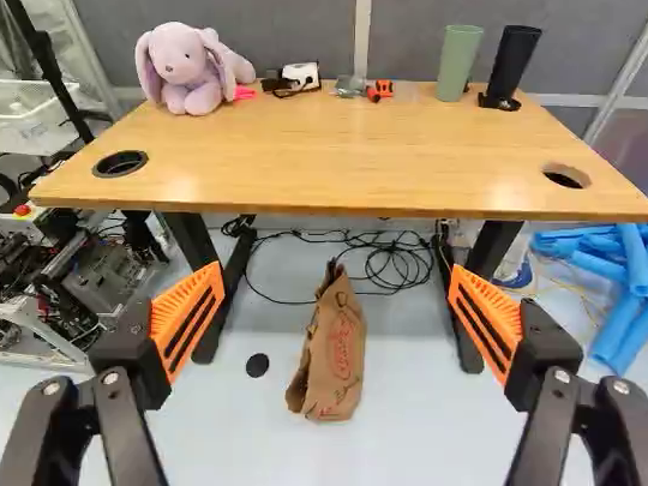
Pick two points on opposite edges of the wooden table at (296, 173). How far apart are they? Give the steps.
True size ≈ 105.9 cm
Edge pixels: (61, 165), (633, 186)
Size in pixels = sqrt((633 - 61)^2 + (186 - 165)^2) = 572 px
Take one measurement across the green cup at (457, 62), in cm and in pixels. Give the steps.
True size ≈ 7.6 cm
Edge pixels: (441, 60), (472, 65)
Size in pixels = sqrt((472 - 441)^2 + (65 - 60)^2) = 31 px
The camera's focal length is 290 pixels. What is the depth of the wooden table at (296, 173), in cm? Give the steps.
Depth = focal length * true size / size in pixels = 290 * 105.9 / 572 = 53.7 cm
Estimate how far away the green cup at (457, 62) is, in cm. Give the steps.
Depth = focal length * true size / size in pixels = 290 * 7.6 / 31 = 71.1 cm
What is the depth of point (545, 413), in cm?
9.2
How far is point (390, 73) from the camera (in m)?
0.930
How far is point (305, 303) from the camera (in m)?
1.112
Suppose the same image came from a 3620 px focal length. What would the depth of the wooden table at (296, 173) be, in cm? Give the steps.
Depth = focal length * true size / size in pixels = 3620 * 105.9 / 572 = 670.2 cm
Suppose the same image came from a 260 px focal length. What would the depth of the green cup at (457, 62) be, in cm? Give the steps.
Depth = focal length * true size / size in pixels = 260 * 7.6 / 31 = 63.7 cm
